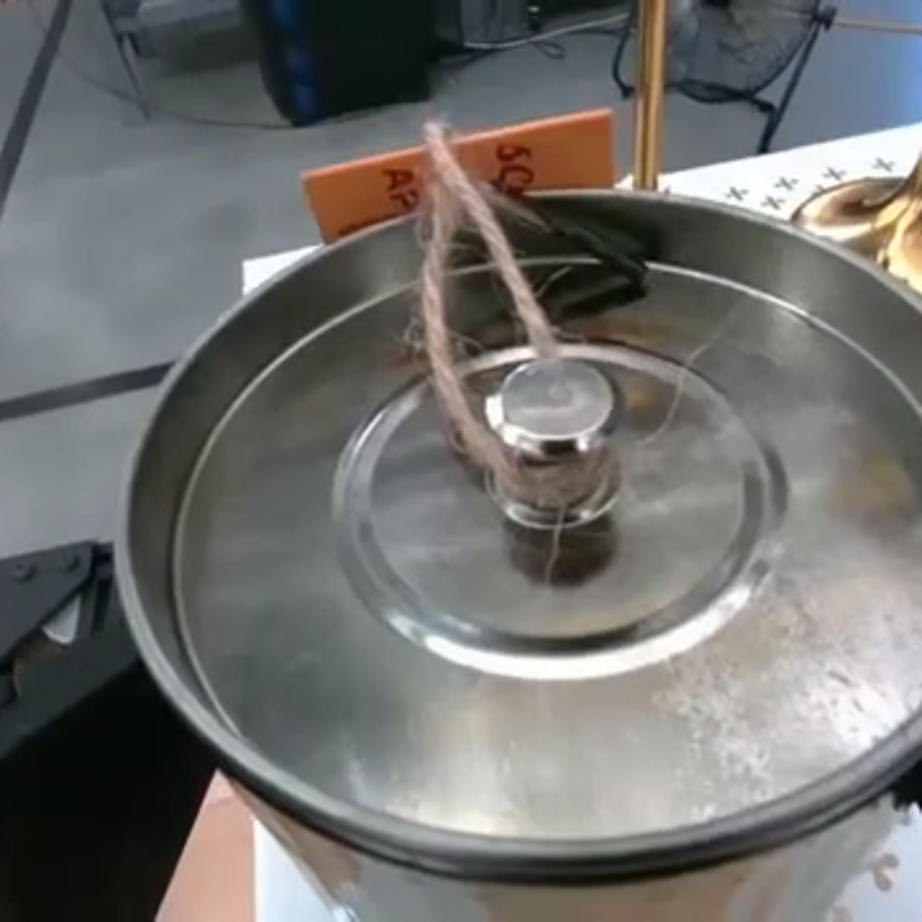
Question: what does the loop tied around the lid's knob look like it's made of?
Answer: rough natural twine

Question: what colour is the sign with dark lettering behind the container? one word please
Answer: orange

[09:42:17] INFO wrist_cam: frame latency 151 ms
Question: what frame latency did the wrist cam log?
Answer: the logged frame latency was 151 ms.

Question: What is the Euclidean distance from the gripper fingertips to the silver lidded tin located at (569, 536)?
Answer: around 0.8 in

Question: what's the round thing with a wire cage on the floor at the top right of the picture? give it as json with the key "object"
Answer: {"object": "fan"}

